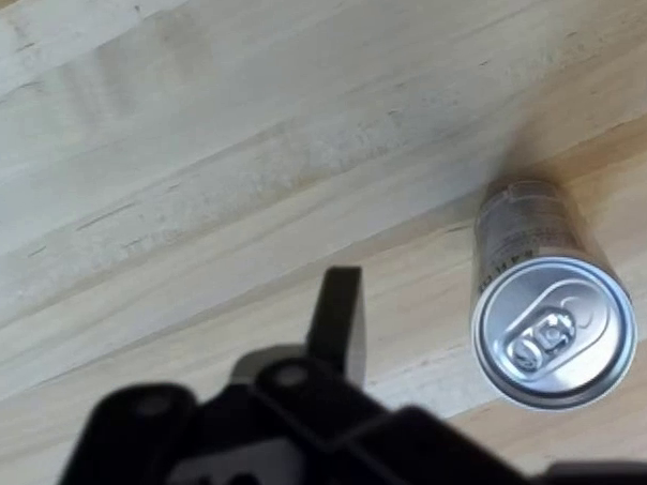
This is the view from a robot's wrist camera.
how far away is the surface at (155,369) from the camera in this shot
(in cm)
42.3
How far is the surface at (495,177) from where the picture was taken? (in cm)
36.5
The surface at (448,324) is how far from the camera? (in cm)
38.8
